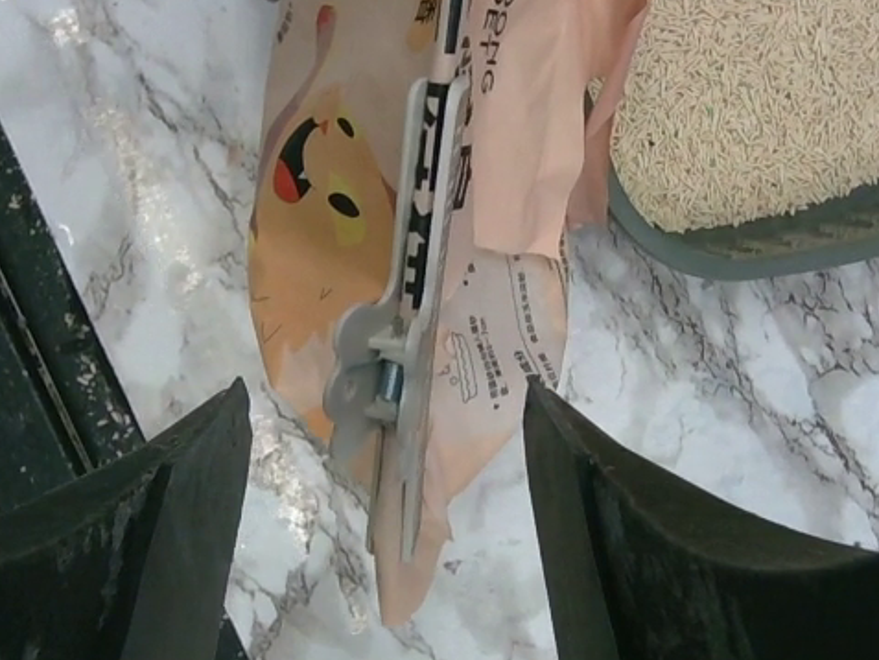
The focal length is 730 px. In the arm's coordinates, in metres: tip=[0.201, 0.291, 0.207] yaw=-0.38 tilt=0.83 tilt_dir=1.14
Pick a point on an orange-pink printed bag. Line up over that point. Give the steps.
Orange-pink printed bag: at (354, 177)
Spot straight below the gripper: (383, 376)
Error right in the picture ≈ -0.008 m
Error up in the picture ≈ 0.057 m
Picture right, in the arm's axes = (cos(yaw), sin(yaw)) = (cos(-0.38), sin(-0.38)) = (0.929, -0.371)
Picture up, in the arm's axes = (-sin(yaw), cos(yaw)) = (0.371, 0.929)
Move = error right * picture right + error up * picture up = -0.008 * (0.929, -0.371) + 0.057 * (0.371, 0.929) = (0.014, 0.056) m
New position = tip + move = (0.201, 0.291) + (0.014, 0.056) = (0.215, 0.347) m
Distance to move = sqrt(0.014^2 + 0.056^2) = 0.058 m
Already lined up (within 0.02 m)? 0.058 >= 0.02, so no
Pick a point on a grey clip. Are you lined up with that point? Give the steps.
Grey clip: at (406, 295)
Spot straight below the gripper: (383, 376)
Error right in the picture ≈ 0.007 m
Error up in the picture ≈ 0.021 m
Picture right, in the arm's axes = (cos(yaw), sin(yaw)) = (cos(-0.38), sin(-0.38)) = (0.929, -0.371)
Picture up, in the arm's axes = (-sin(yaw), cos(yaw)) = (0.371, 0.929)
Move = error right * picture right + error up * picture up = 0.007 * (0.929, -0.371) + 0.021 * (0.371, 0.929) = (0.014, 0.017) m
New position = tip + move = (0.201, 0.291) + (0.014, 0.017) = (0.215, 0.308) m
Distance to move = sqrt(0.014^2 + 0.017^2) = 0.022 m
Lined up (within 0.02 m)? 0.022 >= 0.02, so no
